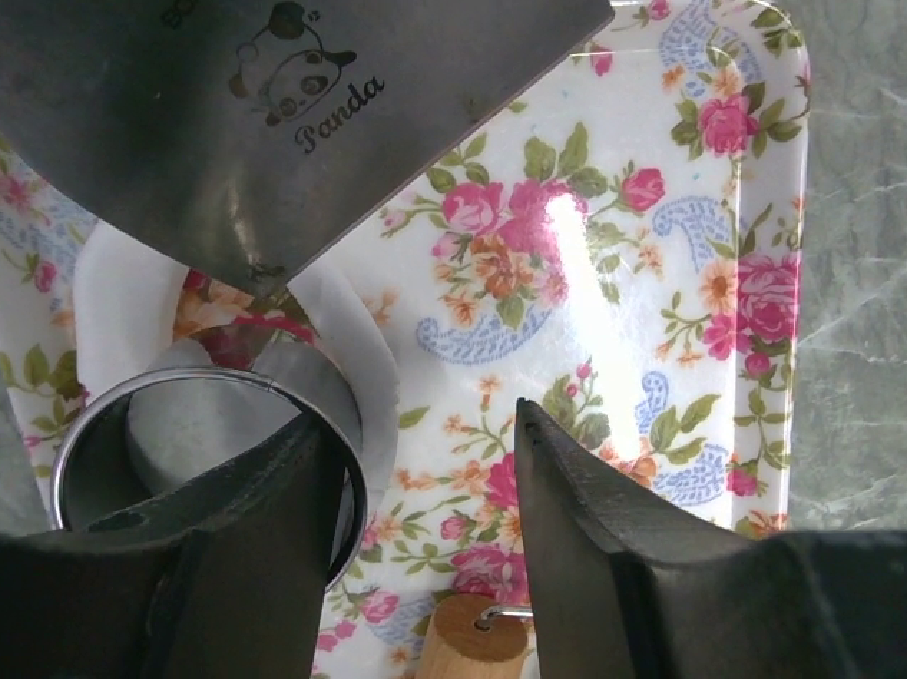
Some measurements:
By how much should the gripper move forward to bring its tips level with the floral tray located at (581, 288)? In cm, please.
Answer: Around 5 cm
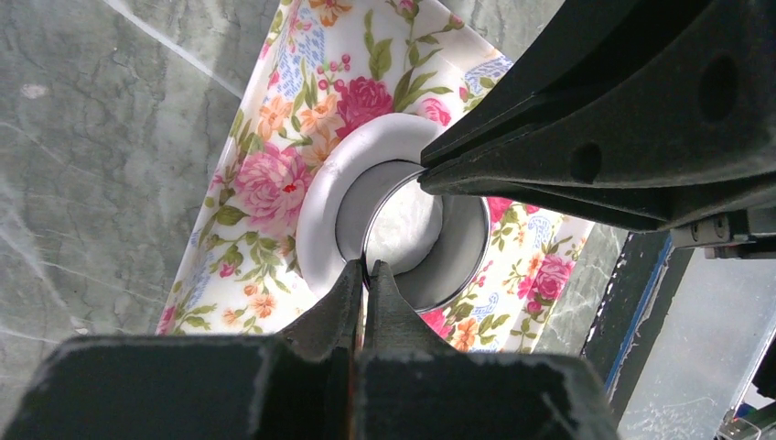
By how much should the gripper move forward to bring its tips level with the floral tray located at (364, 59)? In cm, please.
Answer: Around 7 cm
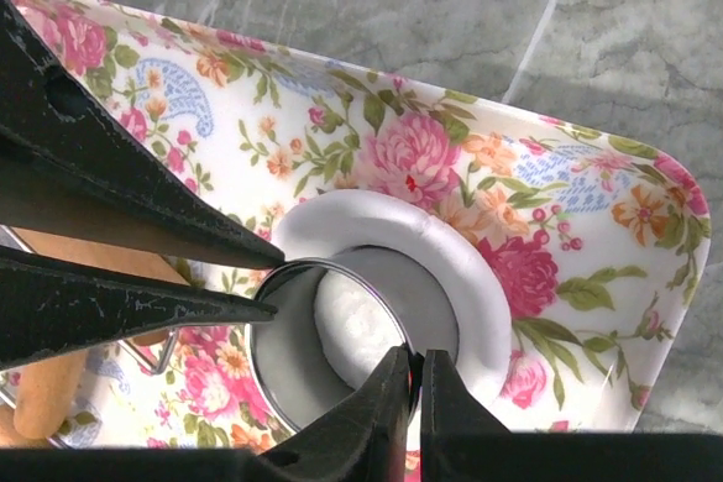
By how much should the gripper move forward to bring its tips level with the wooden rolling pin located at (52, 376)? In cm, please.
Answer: Around 5 cm
